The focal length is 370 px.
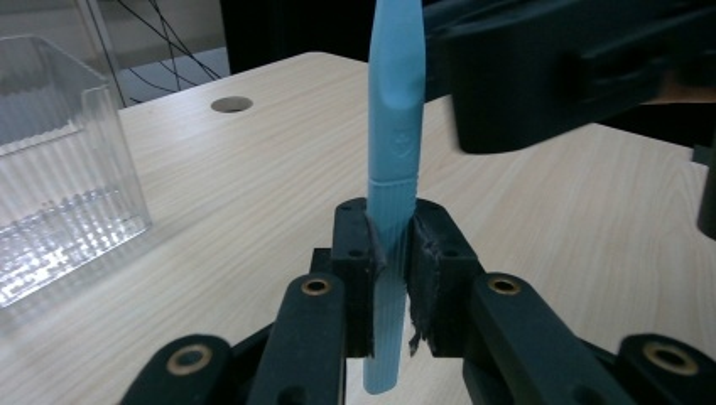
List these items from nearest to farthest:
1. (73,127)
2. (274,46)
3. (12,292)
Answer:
(12,292) < (73,127) < (274,46)

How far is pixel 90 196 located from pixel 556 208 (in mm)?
340

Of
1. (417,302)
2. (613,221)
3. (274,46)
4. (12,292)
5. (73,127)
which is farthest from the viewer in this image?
(274,46)

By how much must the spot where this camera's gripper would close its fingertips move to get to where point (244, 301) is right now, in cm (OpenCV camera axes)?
(-7.8, 5.1, 10.5)

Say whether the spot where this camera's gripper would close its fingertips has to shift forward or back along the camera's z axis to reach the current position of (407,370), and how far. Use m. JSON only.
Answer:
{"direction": "forward", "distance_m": 0.077}

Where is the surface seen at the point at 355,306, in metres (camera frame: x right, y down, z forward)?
(-0.001, 0.021, 0.074)

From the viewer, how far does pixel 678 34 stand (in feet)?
0.206

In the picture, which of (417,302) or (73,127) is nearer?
(417,302)

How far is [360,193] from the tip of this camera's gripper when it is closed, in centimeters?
19.9

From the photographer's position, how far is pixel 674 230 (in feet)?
0.960

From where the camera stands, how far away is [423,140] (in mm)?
393

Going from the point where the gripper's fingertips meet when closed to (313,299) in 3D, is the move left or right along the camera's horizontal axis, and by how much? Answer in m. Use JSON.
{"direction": "left", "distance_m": 0.017}

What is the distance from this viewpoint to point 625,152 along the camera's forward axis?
1.295 feet

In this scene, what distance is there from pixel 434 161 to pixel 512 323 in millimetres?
313

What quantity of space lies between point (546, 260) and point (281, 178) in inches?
8.69

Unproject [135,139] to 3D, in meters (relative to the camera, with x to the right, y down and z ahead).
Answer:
(-0.222, -0.064, 0.365)

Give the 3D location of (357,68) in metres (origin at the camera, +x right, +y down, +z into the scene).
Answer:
(-0.002, -0.211, 0.575)

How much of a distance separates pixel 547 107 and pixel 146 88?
1.860m

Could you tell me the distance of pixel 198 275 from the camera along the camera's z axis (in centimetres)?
23.1

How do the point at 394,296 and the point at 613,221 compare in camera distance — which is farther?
the point at 613,221

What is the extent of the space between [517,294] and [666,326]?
227 mm

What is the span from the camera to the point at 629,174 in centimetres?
35.9

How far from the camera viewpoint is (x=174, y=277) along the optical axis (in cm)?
23.0

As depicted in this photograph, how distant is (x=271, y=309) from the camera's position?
0.215 metres

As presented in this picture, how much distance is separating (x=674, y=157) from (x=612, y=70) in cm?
44.0

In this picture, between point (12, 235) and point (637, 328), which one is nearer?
point (12, 235)

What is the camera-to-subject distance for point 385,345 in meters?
0.102
